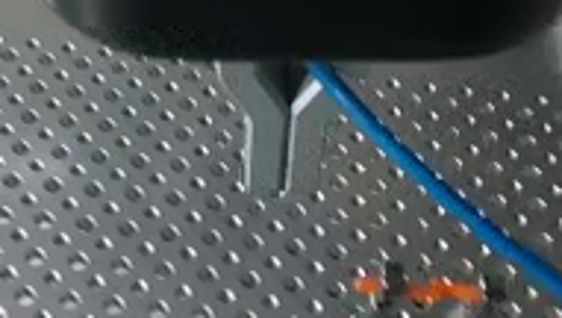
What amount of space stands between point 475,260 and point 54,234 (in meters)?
0.199

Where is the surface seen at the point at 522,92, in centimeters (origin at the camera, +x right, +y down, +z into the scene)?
(13.2, -3.7, 50.1)

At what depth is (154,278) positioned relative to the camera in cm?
40.9

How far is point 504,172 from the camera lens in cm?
46.8

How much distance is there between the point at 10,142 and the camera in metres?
0.440

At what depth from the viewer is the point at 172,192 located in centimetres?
43.7

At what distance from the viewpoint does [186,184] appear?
0.439 metres

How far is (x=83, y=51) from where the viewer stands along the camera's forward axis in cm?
48.0

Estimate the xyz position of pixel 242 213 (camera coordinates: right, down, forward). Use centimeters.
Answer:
(-1.9, 2.6, 43.4)

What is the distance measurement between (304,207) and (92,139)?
0.368 feet

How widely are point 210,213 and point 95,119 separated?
0.081 m

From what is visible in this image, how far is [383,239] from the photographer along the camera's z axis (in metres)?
0.435

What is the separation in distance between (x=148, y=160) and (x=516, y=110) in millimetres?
200

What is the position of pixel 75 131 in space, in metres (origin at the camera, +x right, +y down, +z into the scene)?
(-0.105, -0.014, 0.449)

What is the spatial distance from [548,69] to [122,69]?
238 millimetres

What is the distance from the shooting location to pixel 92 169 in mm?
437

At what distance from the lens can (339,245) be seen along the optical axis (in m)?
0.431
